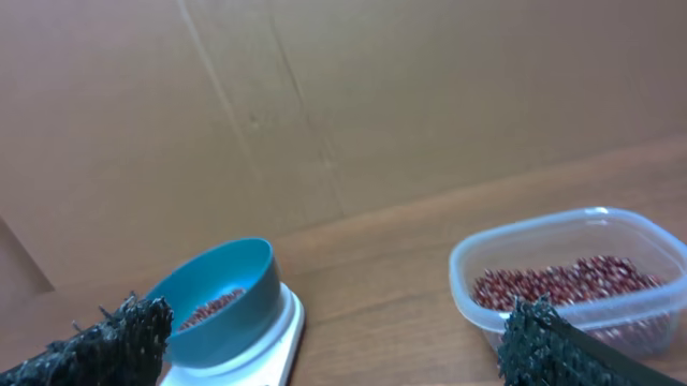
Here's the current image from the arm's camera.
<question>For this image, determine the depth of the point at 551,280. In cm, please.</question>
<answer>31.8</answer>
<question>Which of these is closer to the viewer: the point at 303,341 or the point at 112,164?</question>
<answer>point at 303,341</answer>
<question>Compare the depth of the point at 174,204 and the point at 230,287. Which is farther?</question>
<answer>point at 174,204</answer>
